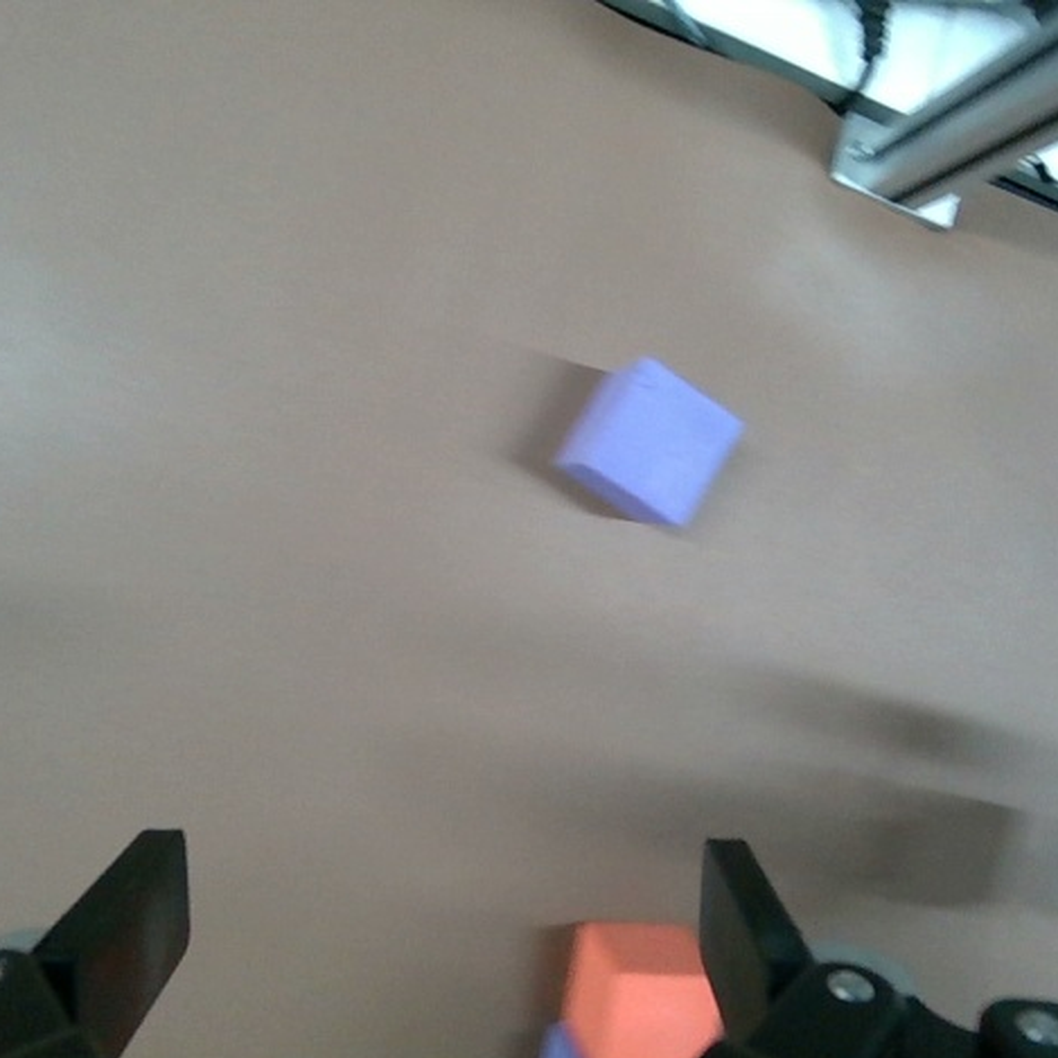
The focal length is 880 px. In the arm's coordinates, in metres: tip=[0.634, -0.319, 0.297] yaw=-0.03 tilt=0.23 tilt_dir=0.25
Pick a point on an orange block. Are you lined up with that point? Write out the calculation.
Orange block: pixel (641, 1014)
Going straight down, the gripper lands at: (357, 656)
Error right in the image ≈ 0.135 m
Error up in the image ≈ -0.180 m
Image right, in the arm's axes = (cos(yaw), sin(yaw)) = (cos(-0.03), sin(-0.03)) = (1.000, -0.030)
Image up, in the arm's axes = (-sin(yaw), cos(yaw)) = (0.030, 1.000)
Move = error right × image right + error up × image up = 0.135 × (1.000, -0.030) + (-0.180) × (0.030, 1.000) = (0.130, -0.184) m
New position = tip + move = (0.634, -0.319) + (0.130, -0.184) = (0.764, -0.503) m
Distance to move = √(0.130² + (-0.184)²) = 0.225 m
Lined up (within 0.02 m)? 0.225 ≥ 0.02, so no
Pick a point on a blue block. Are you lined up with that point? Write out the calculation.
Blue block: pixel (562, 1050)
Going straight down, the gripper lands at: (357, 656)
Error right in the image ≈ 0.107 m
Error up in the image ≈ -0.221 m
Image right, in the arm's axes = (cos(yaw), sin(yaw)) = (cos(-0.03), sin(-0.03)) = (1.000, -0.030)
Image up, in the arm's axes = (-sin(yaw), cos(yaw)) = (0.030, 1.000)
Move = error right × image right + error up × image up = 0.107 × (1.000, -0.030) + (-0.221) × (0.030, 1.000) = (0.100, -0.224) m
New position = tip + move = (0.634, -0.319) + (0.100, -0.224) = (0.734, -0.543) m
Distance to move = √(0.100² + (-0.224)²) = 0.245 m
Lined up (within 0.02 m)? 0.245 ≥ 0.02, so no
